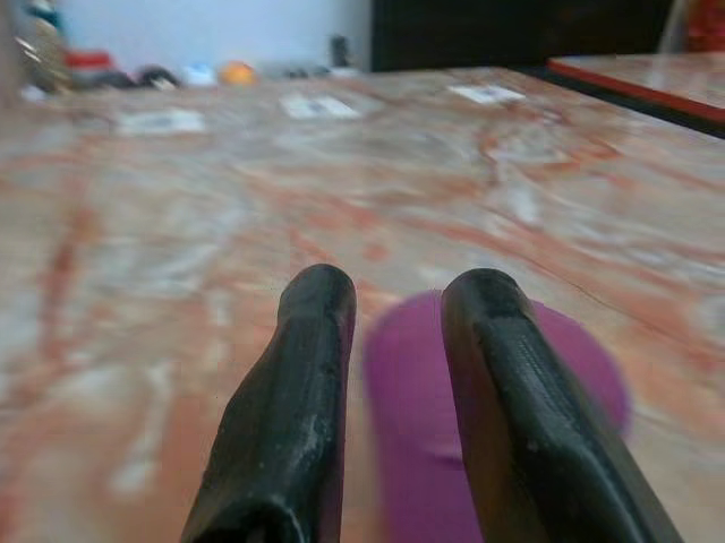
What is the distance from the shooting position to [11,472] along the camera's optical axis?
186 mm

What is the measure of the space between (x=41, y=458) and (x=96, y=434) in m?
0.021

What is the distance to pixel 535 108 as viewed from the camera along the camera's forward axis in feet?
2.244

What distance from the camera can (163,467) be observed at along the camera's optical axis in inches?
7.40

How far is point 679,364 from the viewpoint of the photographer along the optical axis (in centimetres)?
24.1

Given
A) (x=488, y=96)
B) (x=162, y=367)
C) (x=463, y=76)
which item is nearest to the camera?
(x=162, y=367)

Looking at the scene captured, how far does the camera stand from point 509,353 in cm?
7.0

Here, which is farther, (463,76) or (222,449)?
(463,76)

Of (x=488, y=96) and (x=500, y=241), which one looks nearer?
(x=500, y=241)

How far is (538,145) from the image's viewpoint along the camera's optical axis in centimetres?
53.8

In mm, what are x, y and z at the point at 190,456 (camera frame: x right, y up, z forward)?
(-74, -78, 193)

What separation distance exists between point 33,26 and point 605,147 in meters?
1.193

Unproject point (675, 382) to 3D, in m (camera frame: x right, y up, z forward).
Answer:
(0.155, -0.056, 0.230)

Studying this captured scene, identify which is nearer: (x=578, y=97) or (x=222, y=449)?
(x=222, y=449)

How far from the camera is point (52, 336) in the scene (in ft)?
0.835

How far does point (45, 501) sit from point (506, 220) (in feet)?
1.112

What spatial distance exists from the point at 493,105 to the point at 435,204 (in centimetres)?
37.3

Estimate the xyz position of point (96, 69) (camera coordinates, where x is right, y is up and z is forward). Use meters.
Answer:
(-0.606, 0.453, 1.022)

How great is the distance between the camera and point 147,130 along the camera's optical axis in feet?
1.884

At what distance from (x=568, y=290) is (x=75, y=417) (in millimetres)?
283

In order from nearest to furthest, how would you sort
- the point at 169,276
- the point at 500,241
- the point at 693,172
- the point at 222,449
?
1. the point at 222,449
2. the point at 169,276
3. the point at 500,241
4. the point at 693,172

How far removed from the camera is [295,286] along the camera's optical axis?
9.6 centimetres

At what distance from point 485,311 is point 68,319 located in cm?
27.0
